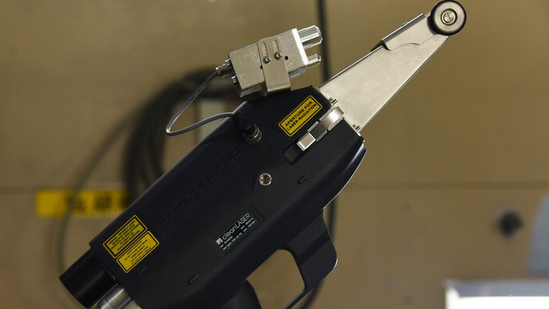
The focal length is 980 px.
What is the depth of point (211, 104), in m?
1.655
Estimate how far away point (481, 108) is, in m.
1.697
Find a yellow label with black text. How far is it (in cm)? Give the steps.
Position in the image: (125, 235)
Endpoints: (108, 250), (140, 220)
Span in the image = sqrt((140 - 108)^2 + (250 - 220)^2) = 44 px
Actual span: about 3.9 cm
Depth = focal length * actual span / span in the image = 980 * 3.9 / 44 = 86.9 cm
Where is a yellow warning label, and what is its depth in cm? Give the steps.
Position in the image: (80, 202)
Endpoints: (35, 203), (127, 201)
Span in the image = sqrt((127 - 35)^2 + (203 - 201)^2) = 92 px
Actual span: about 15.4 cm
Depth = focal length * actual span / span in the image = 980 * 15.4 / 92 = 164.0 cm
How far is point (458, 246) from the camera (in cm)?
170.1
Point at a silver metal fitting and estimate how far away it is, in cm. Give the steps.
Position in the image: (269, 69)
Endpoints: (232, 80), (322, 38)
Span in the image = sqrt((322 - 232)^2 + (80 - 38)^2) = 99 px
Actual span: about 8.7 cm
Depth = focal length * actual span / span in the image = 980 * 8.7 / 99 = 86.1 cm
